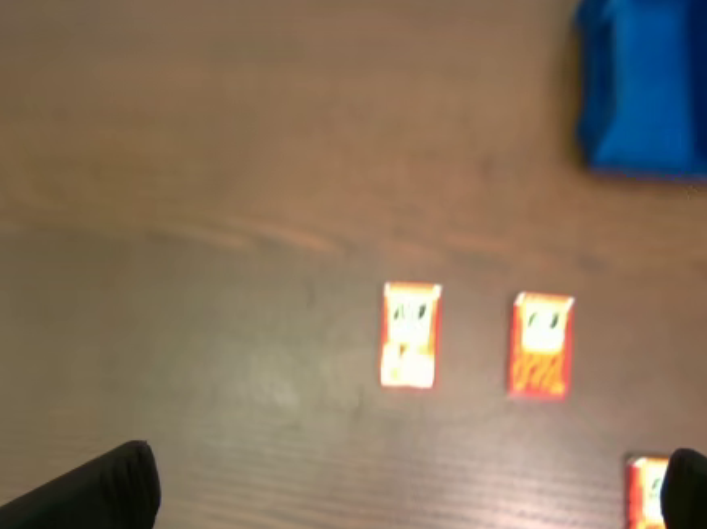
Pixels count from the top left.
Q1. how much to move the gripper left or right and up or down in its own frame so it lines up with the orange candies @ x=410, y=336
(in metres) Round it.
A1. Go 0.01 metres left and 0.11 metres down.

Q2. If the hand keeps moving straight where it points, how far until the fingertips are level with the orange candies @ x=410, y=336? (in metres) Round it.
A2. 0.22 metres along the approach axis.

